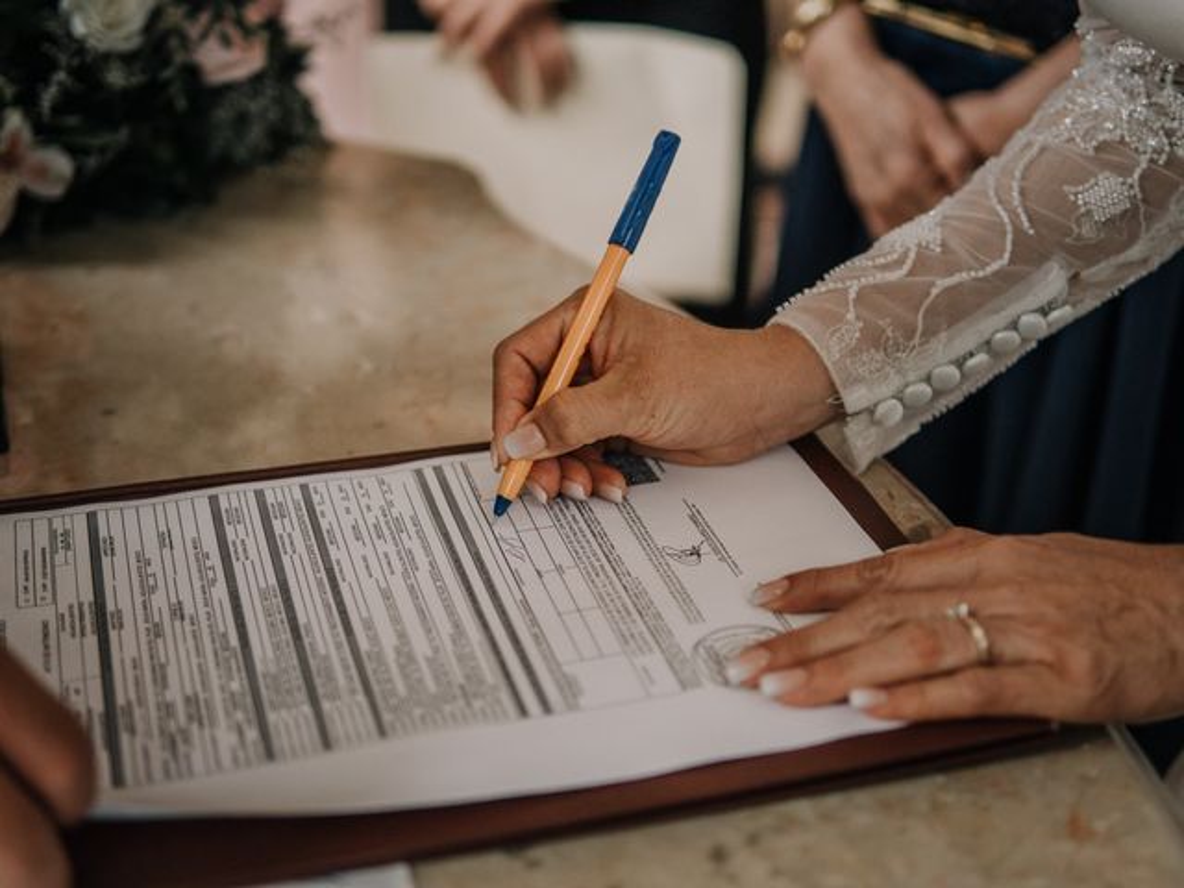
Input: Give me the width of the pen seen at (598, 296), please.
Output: 0.3in
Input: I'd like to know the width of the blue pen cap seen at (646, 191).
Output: 0.4in
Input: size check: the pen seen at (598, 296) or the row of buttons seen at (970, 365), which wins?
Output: the pen
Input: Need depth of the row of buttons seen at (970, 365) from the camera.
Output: 31.2in
